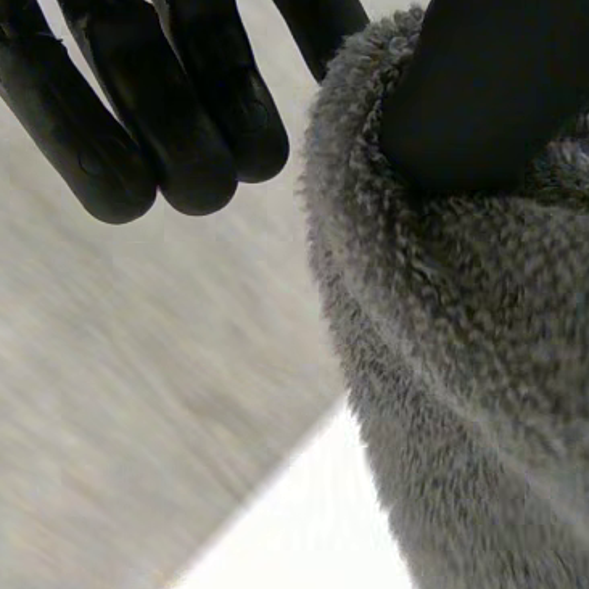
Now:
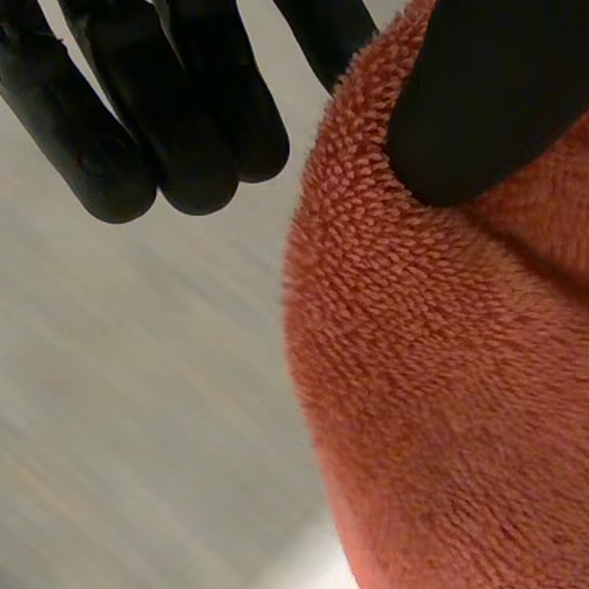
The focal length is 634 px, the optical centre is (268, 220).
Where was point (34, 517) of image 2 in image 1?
out of view
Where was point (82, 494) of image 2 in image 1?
out of view
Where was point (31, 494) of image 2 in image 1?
out of view
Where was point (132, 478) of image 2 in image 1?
out of view
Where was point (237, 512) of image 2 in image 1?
out of view
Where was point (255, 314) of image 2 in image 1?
out of view
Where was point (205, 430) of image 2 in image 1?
out of view
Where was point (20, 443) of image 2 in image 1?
out of view
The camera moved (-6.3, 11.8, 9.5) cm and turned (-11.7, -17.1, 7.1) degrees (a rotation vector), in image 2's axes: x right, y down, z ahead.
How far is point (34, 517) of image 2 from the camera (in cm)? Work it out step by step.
Match in image 1: out of view, so can't triangulate
Depth by eye: about 52.4 cm
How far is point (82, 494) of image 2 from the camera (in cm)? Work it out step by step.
Match in image 1: out of view, so can't triangulate
Depth by eye: about 52.8 cm
